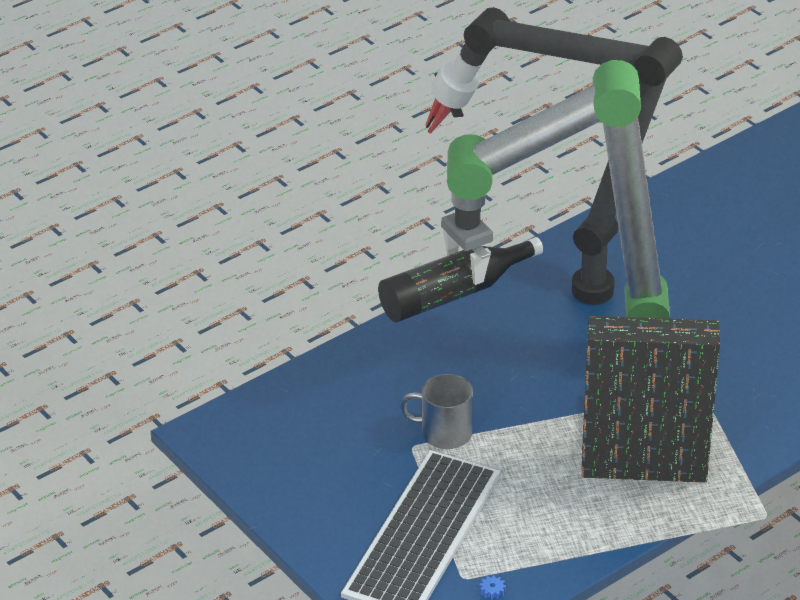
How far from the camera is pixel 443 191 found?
607.9 cm

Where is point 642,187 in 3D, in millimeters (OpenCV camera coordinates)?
(400, -185, 4066)

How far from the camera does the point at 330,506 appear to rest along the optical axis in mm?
4098

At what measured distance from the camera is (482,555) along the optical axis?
400.7 cm

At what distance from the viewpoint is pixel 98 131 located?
6288 mm

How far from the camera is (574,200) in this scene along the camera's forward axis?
604.5cm

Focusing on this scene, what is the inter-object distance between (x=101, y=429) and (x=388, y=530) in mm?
1552

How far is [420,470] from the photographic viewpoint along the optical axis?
414.0 cm

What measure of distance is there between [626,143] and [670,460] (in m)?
0.537

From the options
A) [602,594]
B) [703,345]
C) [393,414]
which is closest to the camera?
[703,345]

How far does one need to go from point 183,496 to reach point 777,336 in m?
1.474

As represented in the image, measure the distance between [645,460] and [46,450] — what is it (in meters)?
1.748

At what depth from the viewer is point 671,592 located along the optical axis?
504.8cm

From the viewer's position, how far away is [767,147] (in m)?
4.840

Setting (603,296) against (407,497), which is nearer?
(407,497)

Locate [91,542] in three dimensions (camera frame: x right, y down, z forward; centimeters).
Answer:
(-64.7, 50.9, 517.7)

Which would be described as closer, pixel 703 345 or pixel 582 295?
pixel 703 345
